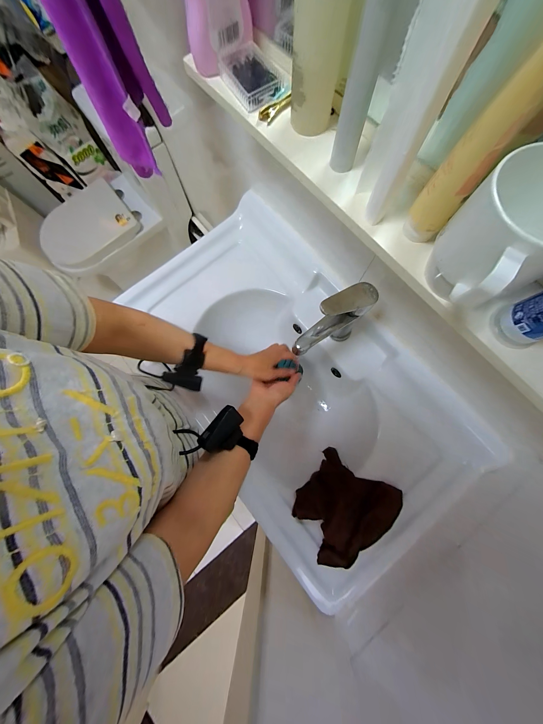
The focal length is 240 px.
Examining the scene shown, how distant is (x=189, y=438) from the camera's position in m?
0.442

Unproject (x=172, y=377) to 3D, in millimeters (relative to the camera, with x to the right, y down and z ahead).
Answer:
(-179, 28, 435)

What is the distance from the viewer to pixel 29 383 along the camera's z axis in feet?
0.593

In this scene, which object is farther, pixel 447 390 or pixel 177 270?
pixel 177 270

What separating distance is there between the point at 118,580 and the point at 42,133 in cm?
204.8

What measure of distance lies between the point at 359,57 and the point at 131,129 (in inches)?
15.73

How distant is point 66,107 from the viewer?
49.19 inches

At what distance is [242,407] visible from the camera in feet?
1.392

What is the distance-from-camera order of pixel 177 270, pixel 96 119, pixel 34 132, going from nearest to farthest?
1. pixel 177 270
2. pixel 96 119
3. pixel 34 132

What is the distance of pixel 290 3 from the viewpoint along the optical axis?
299 millimetres

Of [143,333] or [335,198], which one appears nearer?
[335,198]

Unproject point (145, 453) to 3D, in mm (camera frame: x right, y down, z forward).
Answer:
(-117, 85, 224)

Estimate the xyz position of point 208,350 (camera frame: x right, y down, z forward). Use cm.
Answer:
(-11.2, -2.0, 43.0)

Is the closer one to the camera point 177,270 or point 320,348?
point 320,348

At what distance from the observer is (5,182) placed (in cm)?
143.2

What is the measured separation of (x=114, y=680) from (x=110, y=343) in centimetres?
31.8

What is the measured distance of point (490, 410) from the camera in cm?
46.8

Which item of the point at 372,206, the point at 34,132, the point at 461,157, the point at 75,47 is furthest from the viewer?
the point at 34,132

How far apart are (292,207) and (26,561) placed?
65.2 cm

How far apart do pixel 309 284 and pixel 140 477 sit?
0.515m

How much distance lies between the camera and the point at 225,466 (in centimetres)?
35.8

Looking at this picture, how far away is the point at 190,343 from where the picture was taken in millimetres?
408

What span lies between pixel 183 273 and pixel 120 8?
1.319ft
